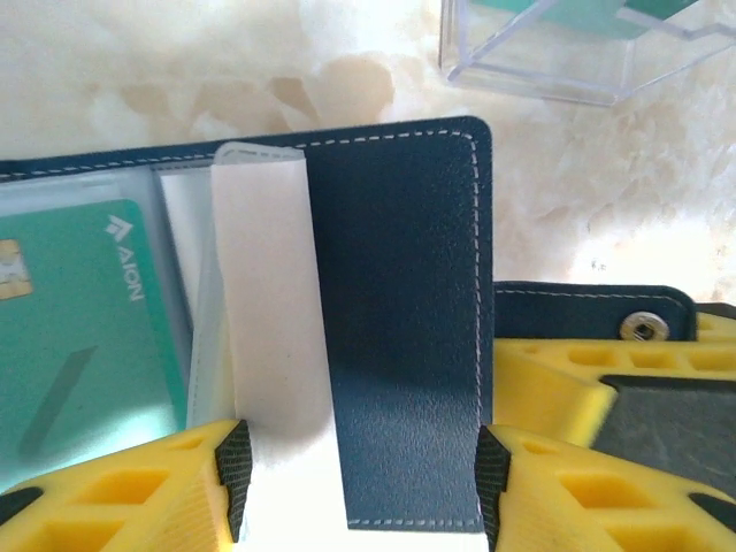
Could you tell me how far apart pixel x=37, y=451 and pixel x=191, y=135 really are in cm? Leave out the unit. Answer: 8
What's the length of the vector from pixel x=274, y=481 to pixel x=589, y=191 in cm? Leave out the unit. Answer: 19
Kindly provide the distance between pixel x=196, y=477 and pixel x=587, y=467. (Unit: cm) Leave out the unit. Answer: 6
Now determine: pixel x=37, y=451 or pixel x=589, y=191, which is farther from the camera? Answer: pixel x=589, y=191
Of pixel x=191, y=135 and pixel x=526, y=197, which one is farther from the camera? Answer: pixel x=526, y=197
